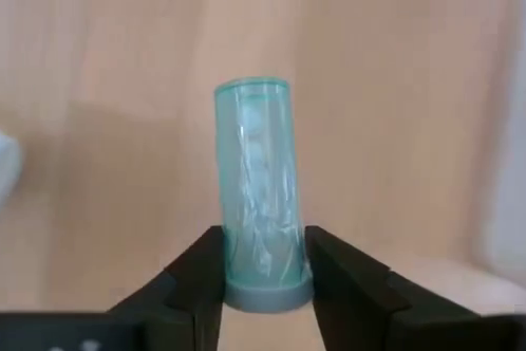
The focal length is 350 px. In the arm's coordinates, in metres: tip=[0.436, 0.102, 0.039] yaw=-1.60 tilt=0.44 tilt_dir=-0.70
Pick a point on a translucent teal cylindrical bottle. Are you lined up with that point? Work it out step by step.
Translucent teal cylindrical bottle: pixel (265, 259)
Where the gripper would land: (260, 247)
Offset right in the picture ~ -0.006 m
Offset up in the picture ~ 0.000 m
Picture right, in the arm's axes = (cos(yaw), sin(yaw)) = (cos(-1.60), sin(-1.60)) = (-0.029, -1.000)
Picture up, in the arm's axes = (-sin(yaw), cos(yaw)) = (1.000, -0.029)
Move = offset right * picture right + offset up * picture up = -0.006 * (-0.029, -1.000) + 0.000 * (1.000, -0.029) = (0.000, 0.006) m
Goal = tip + move = (0.436, 0.102) + (0.000, 0.006) = (0.436, 0.108) m
Distance to move = sqrt(0.000**2 + 0.006**2) = 0.006 m
Lined up (within 0.02 m)? 0.006 < 0.02, so yes
